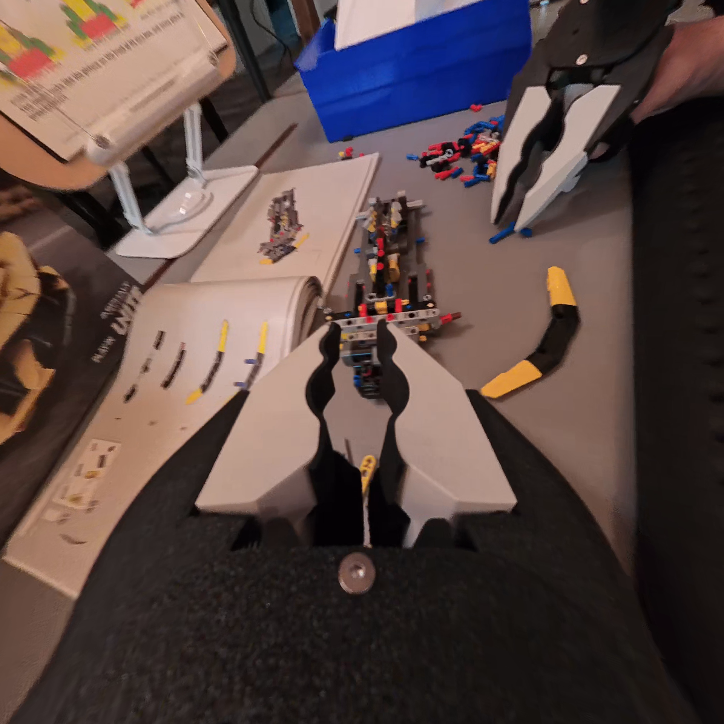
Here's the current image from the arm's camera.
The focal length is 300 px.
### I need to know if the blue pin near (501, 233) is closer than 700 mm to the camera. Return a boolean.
True

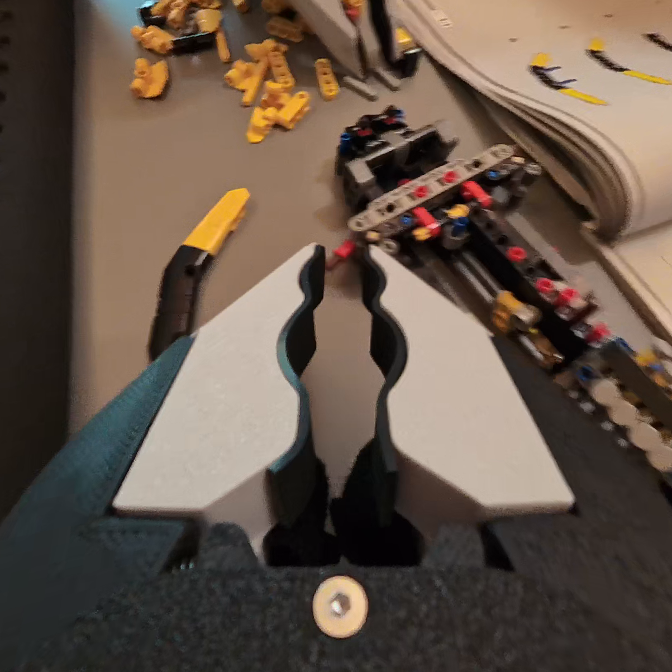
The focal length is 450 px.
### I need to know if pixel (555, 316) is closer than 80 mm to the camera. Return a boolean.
False

